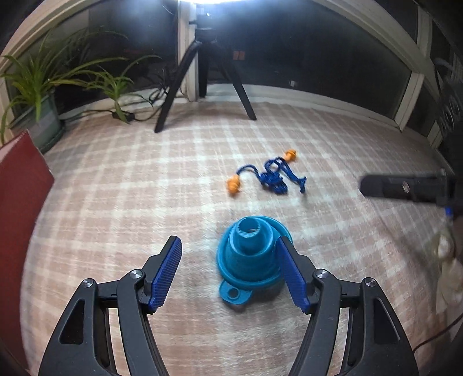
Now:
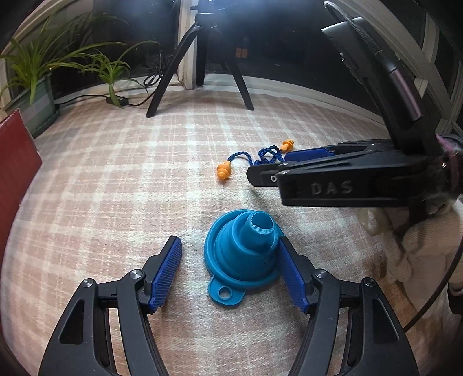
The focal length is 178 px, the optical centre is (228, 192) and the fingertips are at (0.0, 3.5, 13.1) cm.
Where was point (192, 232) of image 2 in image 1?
[209, 242]
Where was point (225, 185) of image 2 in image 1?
[235, 197]
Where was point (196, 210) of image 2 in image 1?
[211, 222]
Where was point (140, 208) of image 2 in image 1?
[160, 223]
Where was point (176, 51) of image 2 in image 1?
[179, 68]
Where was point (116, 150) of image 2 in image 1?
[129, 168]
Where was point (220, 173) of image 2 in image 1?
[230, 187]
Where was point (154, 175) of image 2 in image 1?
[169, 191]
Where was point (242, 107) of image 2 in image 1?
[245, 118]
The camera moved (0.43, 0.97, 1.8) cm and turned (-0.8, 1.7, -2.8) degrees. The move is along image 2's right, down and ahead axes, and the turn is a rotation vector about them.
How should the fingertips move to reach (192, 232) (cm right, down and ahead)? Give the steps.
In image 1: (209, 242)
Lens distortion: small
With the camera's turn undone = (209, 242) rotated by (0.8, -1.7, 2.8) degrees = (201, 238)
Disparity in x = 201 − 192 = 9 px, too small to triangulate
Estimated depth ≈ 13.2 cm
Right of the camera = (x − centre x) × depth / focal length = (192 − 228) × 13.2 / 178 = -2.7 cm
Down from the camera = (y − centre y) × depth / focal length = (232 − 192) × 13.2 / 178 = 3.0 cm
Offset = (right, down, depth) − fingertips = (-2.7, 3.0, 13.2) − (0.0, 3.5, 13.1) = (-2.7, -0.5, 0.1) cm
Is that point where the fingertips would close? maybe
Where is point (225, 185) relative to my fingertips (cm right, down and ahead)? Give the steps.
In image 1: (235, 197)
Lens distortion: small
With the camera's turn undone = (235, 197) rotated by (0.8, -1.7, 2.8) degrees = (230, 195)
Disparity in y = 195 − 185 = 10 px
Pixels from centre = 195 − 192 = 3 px
Depth = (focal length × move down − pixels from centre × move ahead) / disparity = (178 × 0.97 − 3 × 1.8) / 10 = (172.66 − 5.4) / 10 = 167.26 / 10 = 16.7 cm
Right of the camera = (x − centre x) × depth / focal length = (225 − 228) × 16.7 / 178 = -0.3 cm
Down from the camera = (y − centre y) × depth / focal length = (185 − 192) × 16.7 / 178 = -0.7 cm
Offset = (right, down, depth) − fingertips = (-0.3, -0.7, 16.7) − (0.0, 3.5, 13.1) = (-0.3, -4.2, 3.6) cm
Is that point where the fingertips would close? no
